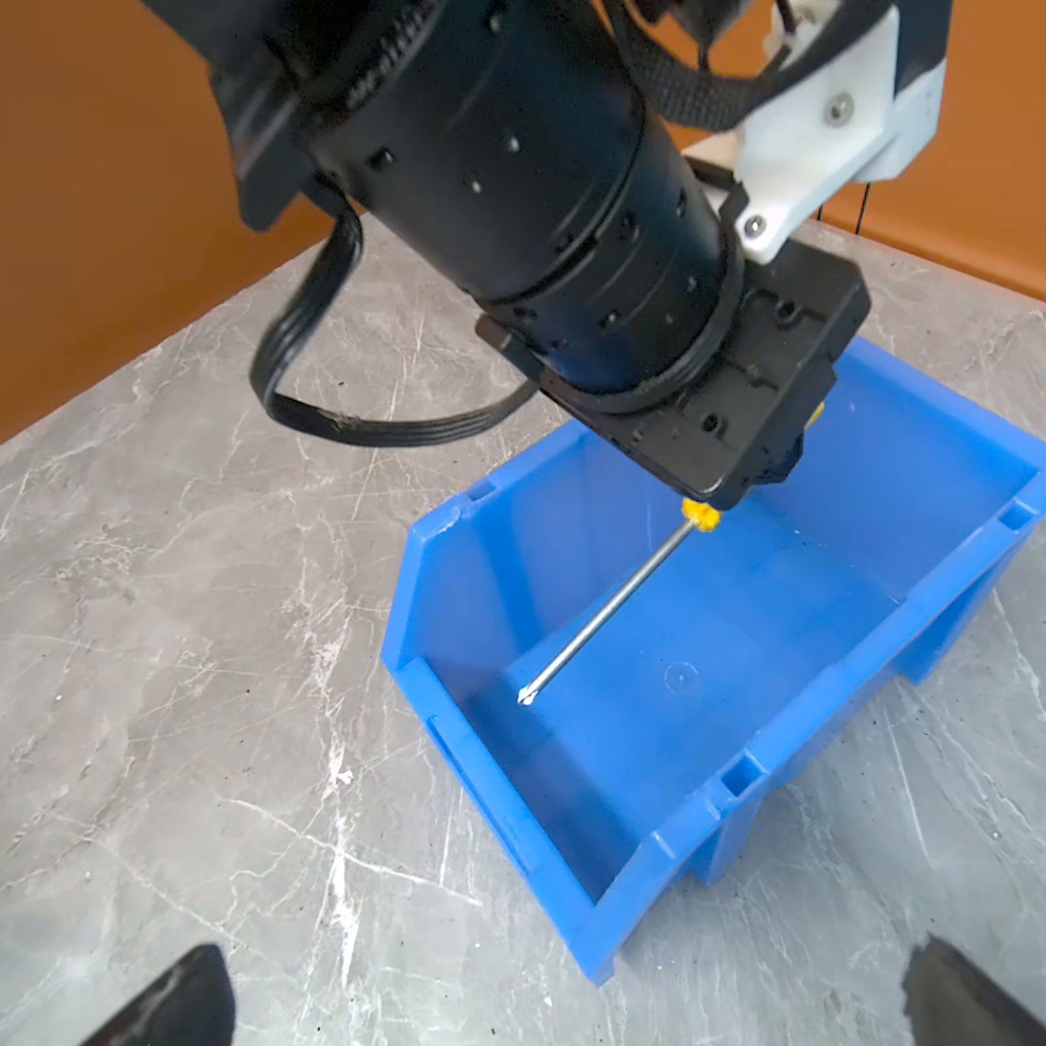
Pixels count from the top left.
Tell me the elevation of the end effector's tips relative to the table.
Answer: 0.208 m
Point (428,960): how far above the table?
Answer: 0.000 m
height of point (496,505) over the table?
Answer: 0.106 m
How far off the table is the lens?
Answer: 0.314 m
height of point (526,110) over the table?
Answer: 0.261 m
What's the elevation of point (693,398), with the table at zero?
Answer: 0.185 m
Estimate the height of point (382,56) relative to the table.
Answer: 0.273 m
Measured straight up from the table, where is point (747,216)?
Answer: 0.211 m
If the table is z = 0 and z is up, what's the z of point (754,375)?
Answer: 0.193 m
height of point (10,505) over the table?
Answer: 0.000 m
